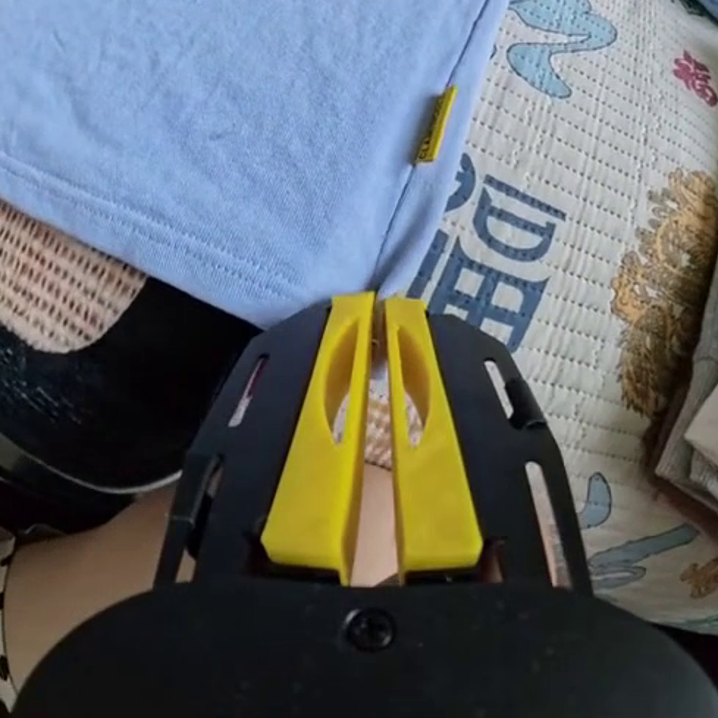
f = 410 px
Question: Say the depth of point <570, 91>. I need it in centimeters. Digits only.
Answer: 32.6

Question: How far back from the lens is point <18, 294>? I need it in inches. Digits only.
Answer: 11.0

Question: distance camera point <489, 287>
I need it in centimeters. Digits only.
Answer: 32.1

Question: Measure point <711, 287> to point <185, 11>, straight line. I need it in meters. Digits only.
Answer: 0.558

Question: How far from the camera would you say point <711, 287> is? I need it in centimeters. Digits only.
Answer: 32.2

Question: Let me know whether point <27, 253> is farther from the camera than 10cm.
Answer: yes

